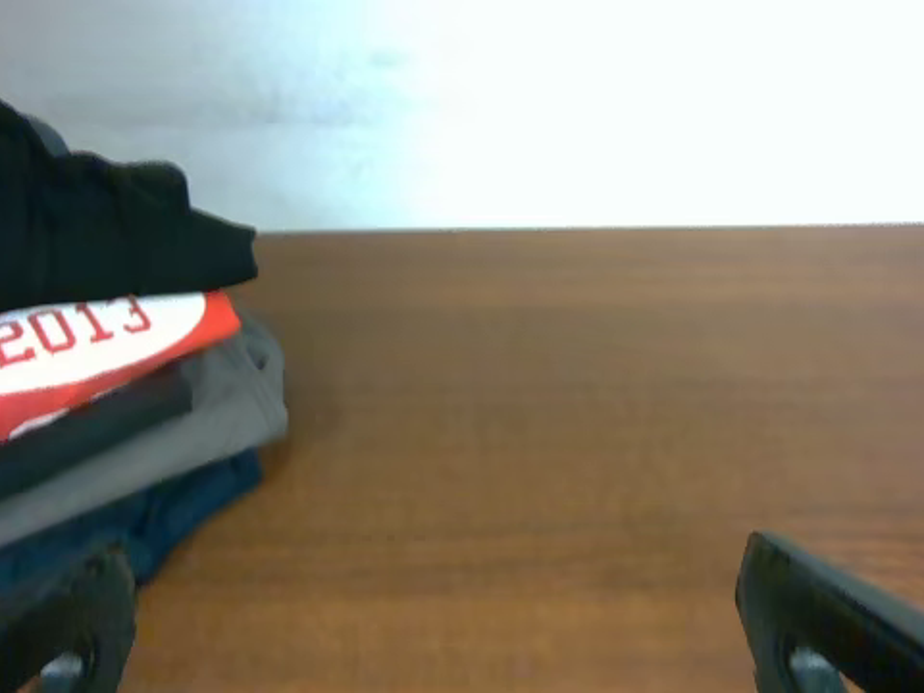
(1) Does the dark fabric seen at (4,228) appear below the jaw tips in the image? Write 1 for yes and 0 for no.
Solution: 0
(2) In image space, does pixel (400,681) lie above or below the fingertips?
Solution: below
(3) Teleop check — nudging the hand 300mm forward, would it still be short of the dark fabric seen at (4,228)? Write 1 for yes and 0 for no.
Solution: 0
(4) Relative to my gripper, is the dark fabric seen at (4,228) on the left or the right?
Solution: left
